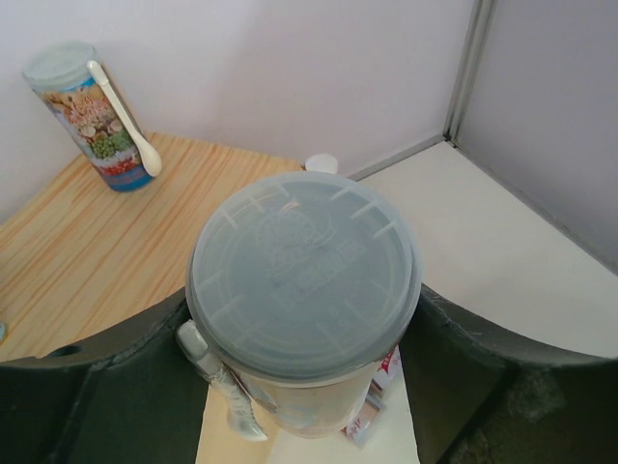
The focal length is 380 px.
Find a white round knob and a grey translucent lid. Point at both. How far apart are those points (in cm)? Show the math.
White round knob: pixel (322, 163), depth ≈ 41.1 cm
Grey translucent lid: pixel (305, 280), depth ≈ 9.6 cm
Gap in the image plane ≈ 8.8 cm
Depth gap = 41.1 - 9.6 = 31.5 cm
Distance = √(gap in the image plane² + depth gap²) = √(8.8² + 31.5²) = 32.7 cm
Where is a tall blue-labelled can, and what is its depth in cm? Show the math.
Pixel: (92, 116)
Edges: (70, 135), (120, 98)
Size in pixels = √((120 - 70)² + (135 - 98)²) = 62 px
True size ≈ 6.0 cm
Depth = focal length · true size / size in pixels = 380 · 6.0 / 62 = 36.8 cm
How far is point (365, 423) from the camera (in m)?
0.480
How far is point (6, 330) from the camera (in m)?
0.326
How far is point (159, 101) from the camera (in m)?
0.530
